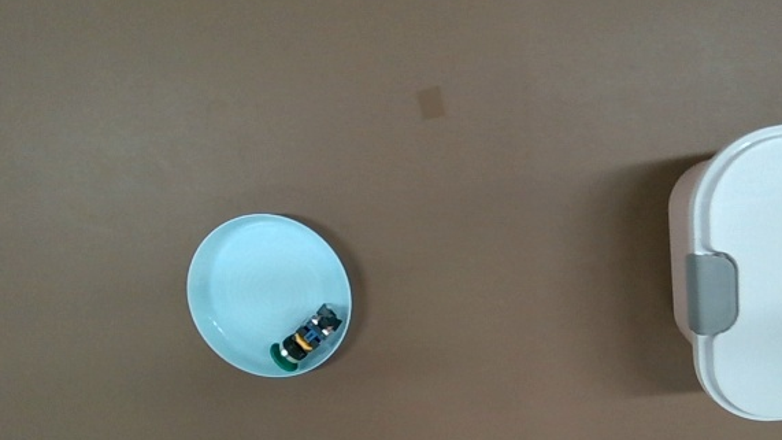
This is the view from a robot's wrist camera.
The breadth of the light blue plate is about 19 centimeters.
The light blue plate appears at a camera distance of 59 centimeters.
